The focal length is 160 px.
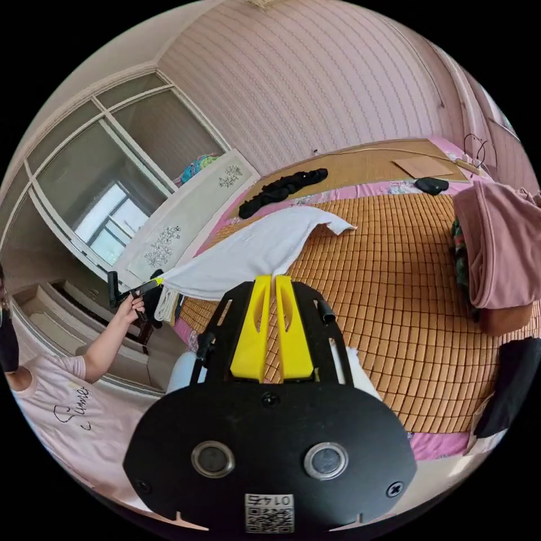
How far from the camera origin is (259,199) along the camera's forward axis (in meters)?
1.08

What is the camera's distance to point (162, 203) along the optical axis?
1157 mm

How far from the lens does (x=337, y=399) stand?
4.2 centimetres

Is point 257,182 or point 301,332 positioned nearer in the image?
point 301,332

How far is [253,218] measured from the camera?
1.04 metres

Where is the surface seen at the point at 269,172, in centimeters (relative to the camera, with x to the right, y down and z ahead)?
(-3.7, -123.2, 166.0)

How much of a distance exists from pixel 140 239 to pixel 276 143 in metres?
1.58

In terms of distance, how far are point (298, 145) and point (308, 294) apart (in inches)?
70.22

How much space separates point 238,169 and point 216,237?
3.099ft

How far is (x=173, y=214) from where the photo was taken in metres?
1.12

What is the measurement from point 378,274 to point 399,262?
0.07 metres

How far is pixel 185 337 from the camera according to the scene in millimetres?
686

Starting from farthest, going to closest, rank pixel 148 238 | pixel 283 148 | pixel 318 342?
pixel 283 148
pixel 148 238
pixel 318 342

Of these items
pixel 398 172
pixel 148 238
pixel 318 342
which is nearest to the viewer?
pixel 318 342

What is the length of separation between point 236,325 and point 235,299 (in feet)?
0.06

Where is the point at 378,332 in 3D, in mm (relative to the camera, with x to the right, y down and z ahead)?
(243, 129, 299)

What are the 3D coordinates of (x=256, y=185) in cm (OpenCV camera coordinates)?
(-17.7, -100.2, 157.8)

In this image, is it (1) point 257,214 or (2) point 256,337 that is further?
(1) point 257,214

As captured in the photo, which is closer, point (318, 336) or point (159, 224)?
point (318, 336)

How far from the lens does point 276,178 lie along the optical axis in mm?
1367

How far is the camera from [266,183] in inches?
55.51

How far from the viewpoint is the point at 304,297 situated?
0.308ft

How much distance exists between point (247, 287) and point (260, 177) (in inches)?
80.09
